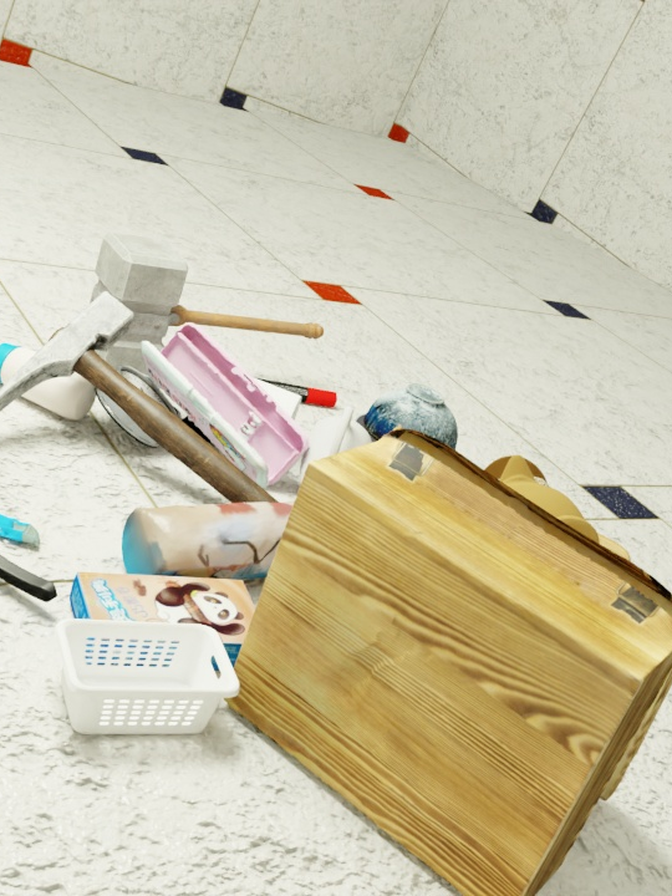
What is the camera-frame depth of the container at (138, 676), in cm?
85.2
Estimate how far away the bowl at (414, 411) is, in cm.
134.2
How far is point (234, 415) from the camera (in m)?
1.187
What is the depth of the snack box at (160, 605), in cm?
94.2
